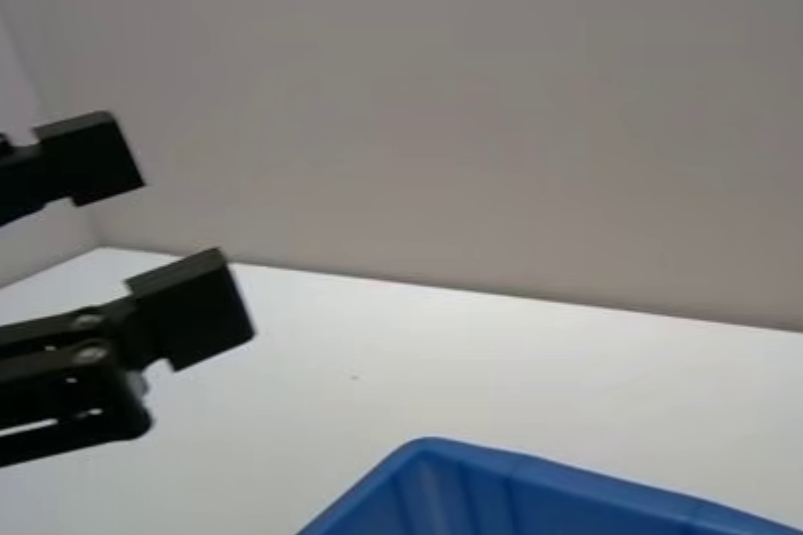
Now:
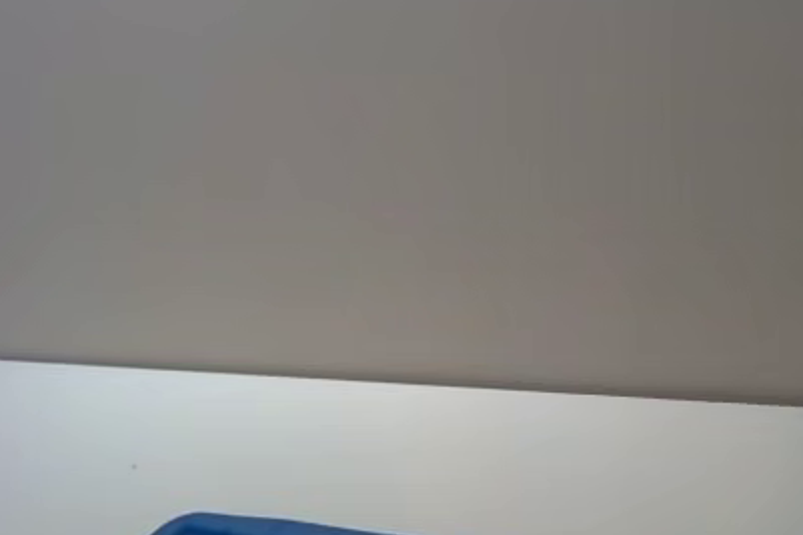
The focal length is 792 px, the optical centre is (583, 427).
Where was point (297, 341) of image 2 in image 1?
[517, 259]
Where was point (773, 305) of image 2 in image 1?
out of view
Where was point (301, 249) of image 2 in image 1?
[532, 159]
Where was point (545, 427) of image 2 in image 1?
[786, 373]
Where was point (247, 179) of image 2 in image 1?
[483, 81]
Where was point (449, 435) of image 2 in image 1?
[678, 372]
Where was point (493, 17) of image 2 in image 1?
out of view
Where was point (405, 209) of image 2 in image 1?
[650, 117]
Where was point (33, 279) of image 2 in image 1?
[269, 183]
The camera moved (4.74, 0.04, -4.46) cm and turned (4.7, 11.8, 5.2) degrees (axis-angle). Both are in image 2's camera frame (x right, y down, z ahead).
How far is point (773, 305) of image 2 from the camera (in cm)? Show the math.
Same point in image 1: out of view, so can't triangulate
Estimated depth ≈ 52.7 cm
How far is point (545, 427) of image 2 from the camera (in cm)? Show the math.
Same point in image 1: (786, 373)
Lens distortion: small
Without the rotation = (786, 373) rotated by (-4.7, -11.8, -5.2) degrees = (616, 429)
Shift in x = 616 - 545 = 71 px
Pixels from centre = 616 - 583 = 33 px
Depth = (focal length · move right - pixels from centre · move ahead) / shift = (792 · 4.74 - 33 · (-4.46)) / 71 = (3754.08 - (-147.18)) / 71 = 3901.26 / 71 = 54.9 cm
